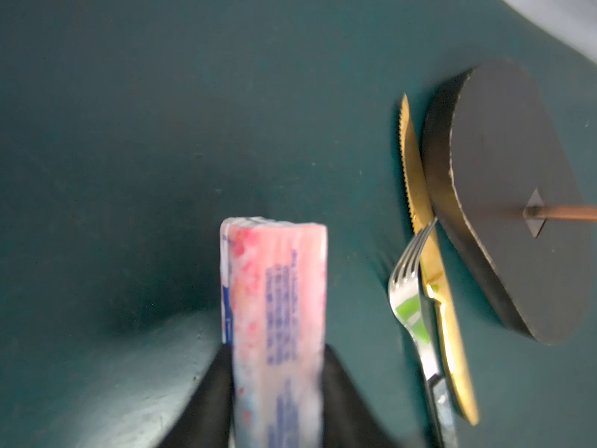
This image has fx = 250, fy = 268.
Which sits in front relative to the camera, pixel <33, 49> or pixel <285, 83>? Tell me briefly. Pixel <33, 49> is closer to the camera.
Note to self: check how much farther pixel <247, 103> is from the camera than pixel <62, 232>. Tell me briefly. 3.1 cm behind.
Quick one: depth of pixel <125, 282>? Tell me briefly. Close to 9.7 cm.
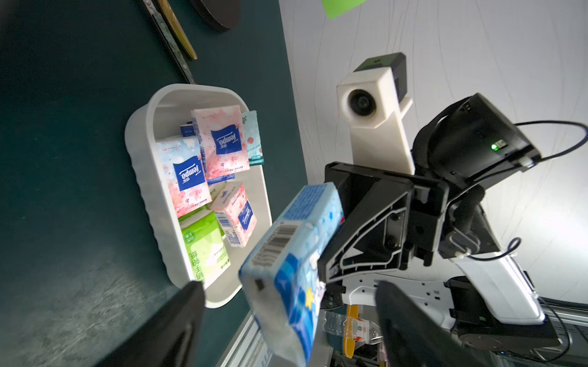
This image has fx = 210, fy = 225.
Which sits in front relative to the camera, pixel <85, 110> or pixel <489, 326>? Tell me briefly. Pixel <85, 110> is closer to the camera.
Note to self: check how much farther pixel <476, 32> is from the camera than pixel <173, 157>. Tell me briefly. 26.7 cm behind.
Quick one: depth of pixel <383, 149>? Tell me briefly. Close to 15.9 cm.
